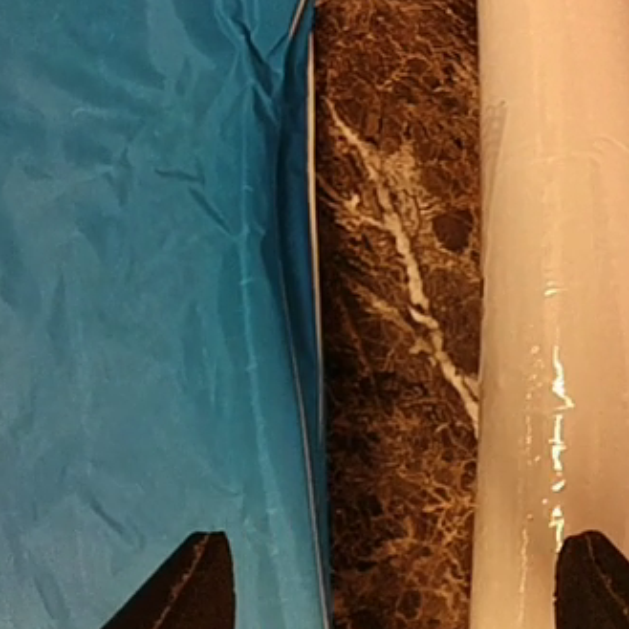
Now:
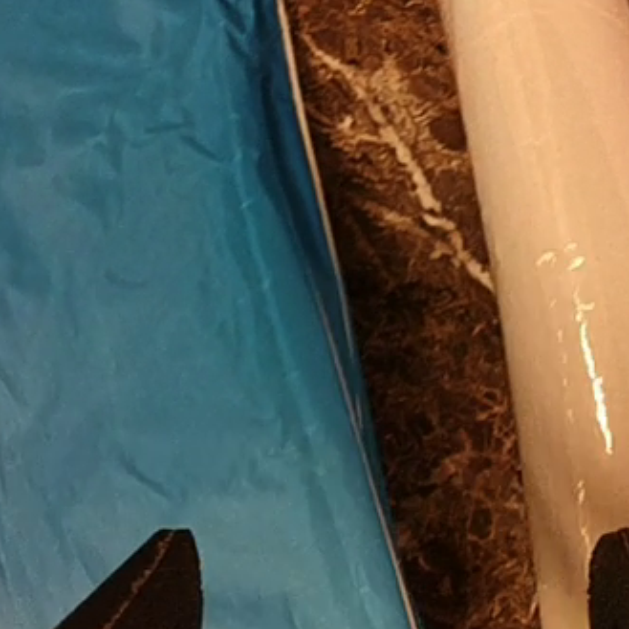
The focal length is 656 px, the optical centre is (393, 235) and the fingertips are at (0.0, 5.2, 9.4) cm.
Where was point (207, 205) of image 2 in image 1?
[206, 269]
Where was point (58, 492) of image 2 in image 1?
[20, 509]
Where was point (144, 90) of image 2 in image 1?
[161, 130]
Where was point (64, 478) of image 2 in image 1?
[27, 498]
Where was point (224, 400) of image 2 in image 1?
[193, 463]
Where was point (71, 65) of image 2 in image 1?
[92, 83]
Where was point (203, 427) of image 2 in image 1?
[170, 483]
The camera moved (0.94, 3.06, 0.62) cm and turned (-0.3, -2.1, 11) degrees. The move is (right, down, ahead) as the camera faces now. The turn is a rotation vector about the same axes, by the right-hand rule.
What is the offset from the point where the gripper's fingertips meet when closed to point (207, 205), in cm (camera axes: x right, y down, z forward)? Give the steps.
In image 1: (206, 269)
Lens distortion: small
With the camera's turn undone = (206, 269) rotated by (0.3, 2.1, -11) degrees = (241, 298)
Parallax in y = 298 - 205 = 93 px
Pixels from centre = 298 - 235 = 63 px
Depth = (focal length × move down - pixels from centre × move ahead) / parallax = (656 × 3.06 - 63 × 0.62) / 93 = (2007.36 - 39.06) / 93 = 1968.3 / 93 = 21.2 cm
Right of the camera ≈ -6.2 cm
Down from the camera ≈ -1.0 cm
From the fingertips = (right, down, depth) - fingertips = (-6.2, -1.0, 21.2) - (0.0, 5.2, 9.4) = (-6.2, -6.2, 11.8) cm
Would closing now pinch that exact spot? no
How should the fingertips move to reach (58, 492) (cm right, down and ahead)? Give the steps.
In image 1: (20, 509)
Lens distortion: too large to triangulate
Depth by eye ≈ 18.9 cm
Right of the camera ≈ -11.3 cm
Down from the camera ≈ 8.6 cm
From the fingertips = (right, down, depth) - fingertips = (-11.3, 8.6, 18.9) - (0.0, 5.2, 9.4) = (-11.3, 3.4, 9.5) cm
Would closing now pinch that exact spot? no
